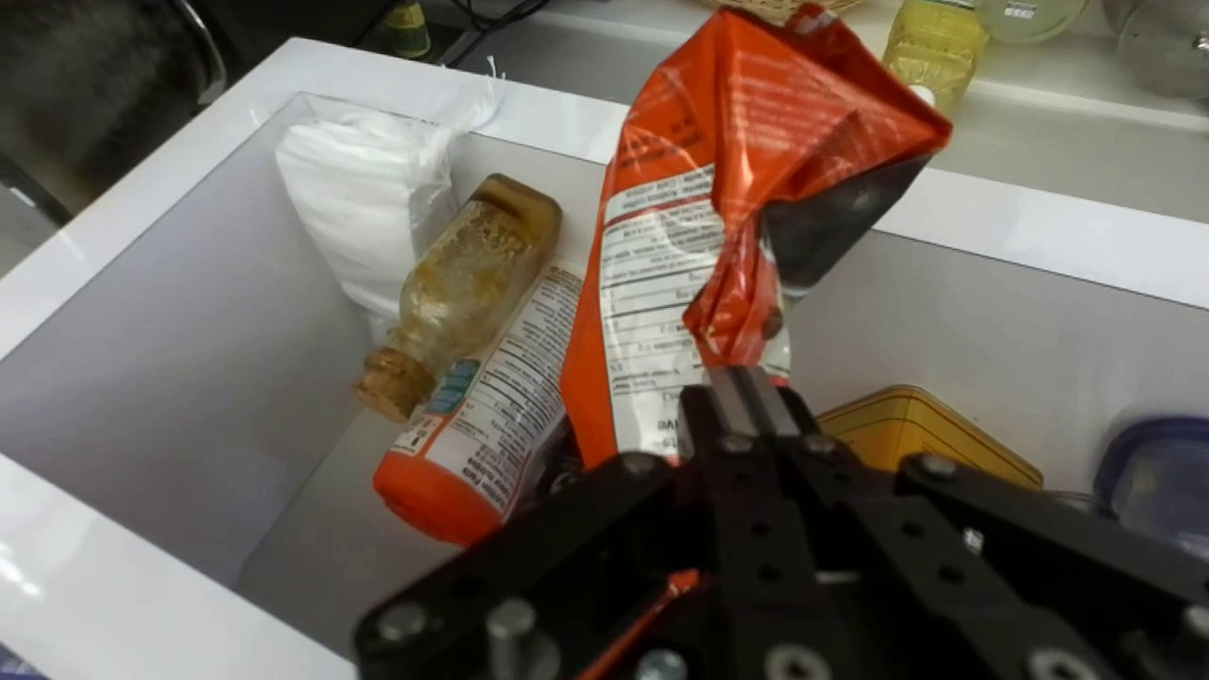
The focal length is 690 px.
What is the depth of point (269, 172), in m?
0.347
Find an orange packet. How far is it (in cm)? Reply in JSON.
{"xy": [774, 111], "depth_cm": 16.6}
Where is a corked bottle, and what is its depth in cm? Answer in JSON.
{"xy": [476, 270], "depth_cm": 30.3}
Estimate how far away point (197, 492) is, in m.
0.366
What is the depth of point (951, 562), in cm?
9.2
